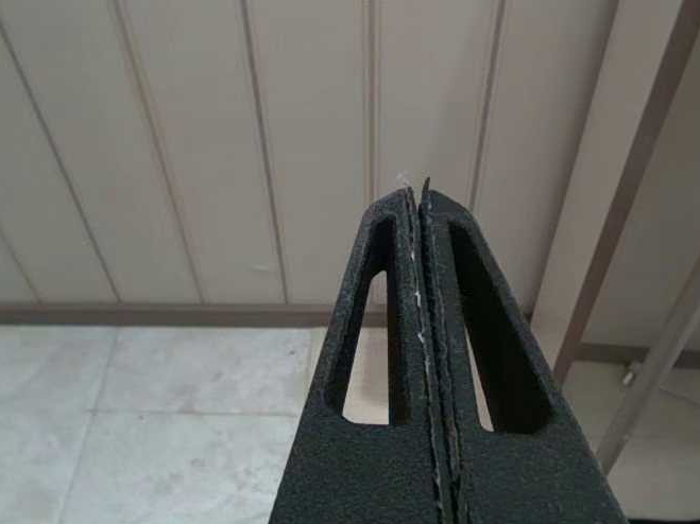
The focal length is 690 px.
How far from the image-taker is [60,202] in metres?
0.894

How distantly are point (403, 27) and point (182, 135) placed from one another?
288 millimetres

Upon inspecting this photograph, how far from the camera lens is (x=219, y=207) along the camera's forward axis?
0.897 metres

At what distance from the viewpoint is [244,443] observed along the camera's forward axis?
0.947 m

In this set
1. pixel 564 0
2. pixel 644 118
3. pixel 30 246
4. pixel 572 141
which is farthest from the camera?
pixel 30 246

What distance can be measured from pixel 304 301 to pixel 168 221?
0.794ft

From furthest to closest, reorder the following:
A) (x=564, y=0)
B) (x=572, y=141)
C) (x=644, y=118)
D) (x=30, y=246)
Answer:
(x=30, y=246) > (x=572, y=141) > (x=564, y=0) > (x=644, y=118)

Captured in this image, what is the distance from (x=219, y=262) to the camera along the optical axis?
98.4 cm

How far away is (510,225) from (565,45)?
26.8 cm

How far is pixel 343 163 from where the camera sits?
2.741ft

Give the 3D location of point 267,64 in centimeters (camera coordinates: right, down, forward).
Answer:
(-8.6, -21.0, 73.1)

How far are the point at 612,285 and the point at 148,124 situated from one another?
2.087ft

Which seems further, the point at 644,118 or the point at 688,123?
the point at 688,123

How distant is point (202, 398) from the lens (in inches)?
39.07

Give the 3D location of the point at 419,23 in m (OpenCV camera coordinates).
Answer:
(0.070, -0.239, 0.689)

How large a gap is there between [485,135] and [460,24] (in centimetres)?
14.6

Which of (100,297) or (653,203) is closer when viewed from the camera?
(653,203)

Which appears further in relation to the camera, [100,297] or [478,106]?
[100,297]

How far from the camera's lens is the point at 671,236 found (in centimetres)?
86.3

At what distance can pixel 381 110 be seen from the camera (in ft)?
2.532

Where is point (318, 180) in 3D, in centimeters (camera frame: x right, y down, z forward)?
(-3.8, -10.1, 85.8)

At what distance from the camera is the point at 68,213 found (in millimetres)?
911

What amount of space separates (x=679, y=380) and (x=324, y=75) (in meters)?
0.683
